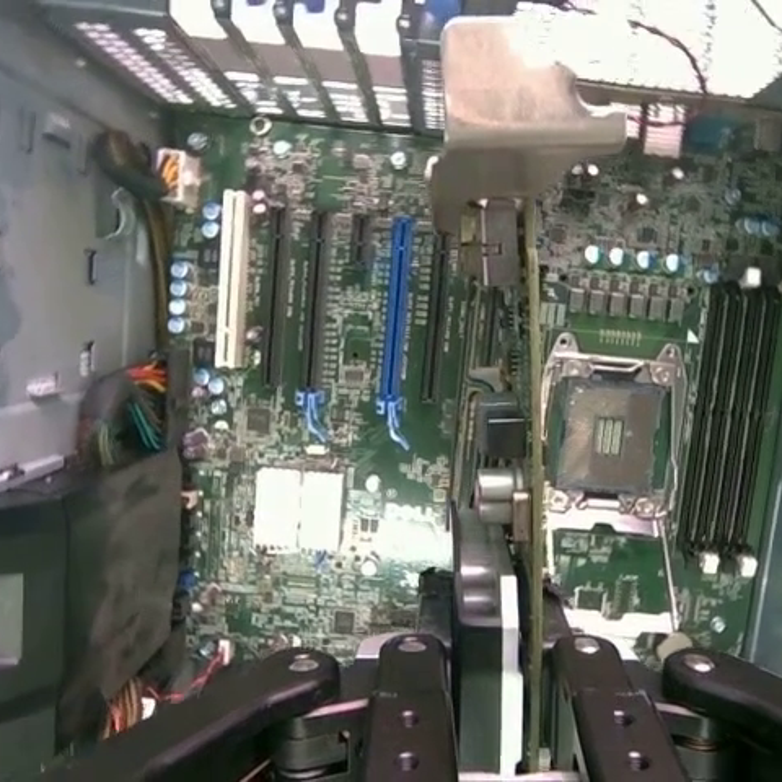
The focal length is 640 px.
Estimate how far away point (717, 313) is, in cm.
32.7
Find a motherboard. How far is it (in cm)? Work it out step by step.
Pixel: (339, 333)
Edge pixels: (192, 386), (778, 391)
Size in the image = sqrt((778 - 192)^2 + (391 - 386)^2) = 586 px
Physical size: about 30.4 cm
Distance from the camera = focal length * physical size / size in the image = 640 * 30.4 / 586 = 33.2 cm
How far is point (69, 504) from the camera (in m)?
0.220
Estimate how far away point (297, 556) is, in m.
0.339
